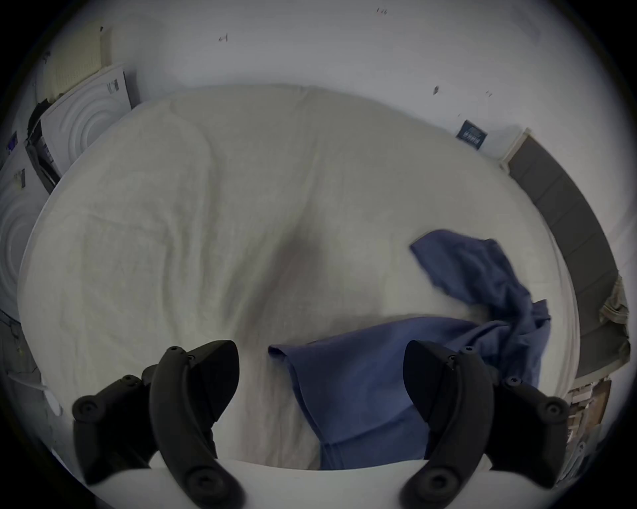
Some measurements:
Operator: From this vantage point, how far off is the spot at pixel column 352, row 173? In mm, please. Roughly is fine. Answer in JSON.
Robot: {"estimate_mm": 272}
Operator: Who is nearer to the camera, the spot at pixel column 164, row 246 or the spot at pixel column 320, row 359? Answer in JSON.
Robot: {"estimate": "spot at pixel column 320, row 359"}
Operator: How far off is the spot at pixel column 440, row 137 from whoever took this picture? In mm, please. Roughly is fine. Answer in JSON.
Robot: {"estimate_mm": 540}
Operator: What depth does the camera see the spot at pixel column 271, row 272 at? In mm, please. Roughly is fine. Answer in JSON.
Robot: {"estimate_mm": 177}
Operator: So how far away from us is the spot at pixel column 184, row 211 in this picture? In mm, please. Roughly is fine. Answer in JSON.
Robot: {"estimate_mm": 190}
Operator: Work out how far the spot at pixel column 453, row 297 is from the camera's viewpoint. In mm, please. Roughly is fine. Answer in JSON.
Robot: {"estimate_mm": 201}
